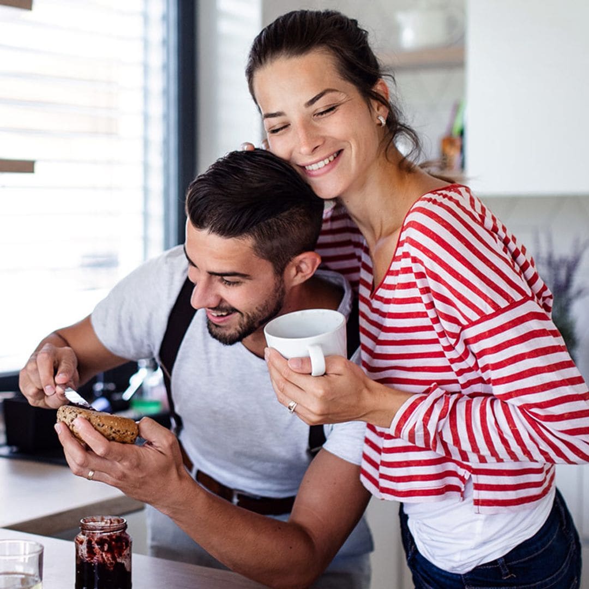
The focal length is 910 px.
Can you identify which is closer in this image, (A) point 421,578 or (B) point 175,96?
(A) point 421,578

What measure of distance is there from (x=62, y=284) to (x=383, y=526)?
1.13m

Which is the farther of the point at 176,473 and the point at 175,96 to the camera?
the point at 175,96

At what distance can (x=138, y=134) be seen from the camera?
288 cm

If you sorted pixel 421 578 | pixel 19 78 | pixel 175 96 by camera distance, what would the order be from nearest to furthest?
pixel 421 578, pixel 19 78, pixel 175 96

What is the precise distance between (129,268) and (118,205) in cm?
20

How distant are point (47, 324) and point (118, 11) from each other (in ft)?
3.21

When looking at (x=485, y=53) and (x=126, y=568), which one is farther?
(x=485, y=53)

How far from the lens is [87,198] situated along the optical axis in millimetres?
2688

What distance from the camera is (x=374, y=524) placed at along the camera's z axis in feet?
7.39

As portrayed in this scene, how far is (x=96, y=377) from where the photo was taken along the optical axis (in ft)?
8.72

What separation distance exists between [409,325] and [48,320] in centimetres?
152

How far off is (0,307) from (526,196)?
65.1 inches

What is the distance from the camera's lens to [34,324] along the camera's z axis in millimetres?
2510

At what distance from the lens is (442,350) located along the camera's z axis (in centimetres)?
128

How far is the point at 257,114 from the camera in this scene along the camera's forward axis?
2748 mm

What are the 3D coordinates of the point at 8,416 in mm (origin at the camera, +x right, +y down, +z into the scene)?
(-695, 296, 2213)

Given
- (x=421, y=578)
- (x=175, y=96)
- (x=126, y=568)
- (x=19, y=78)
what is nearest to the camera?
(x=126, y=568)

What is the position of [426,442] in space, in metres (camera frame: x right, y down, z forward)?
(0.18, 0.20, 1.23)

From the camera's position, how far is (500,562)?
4.33 ft

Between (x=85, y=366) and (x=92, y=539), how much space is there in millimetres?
677

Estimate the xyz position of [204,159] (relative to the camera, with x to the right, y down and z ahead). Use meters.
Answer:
(-0.29, -0.44, 2.97)

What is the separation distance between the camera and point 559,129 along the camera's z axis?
8.25 ft
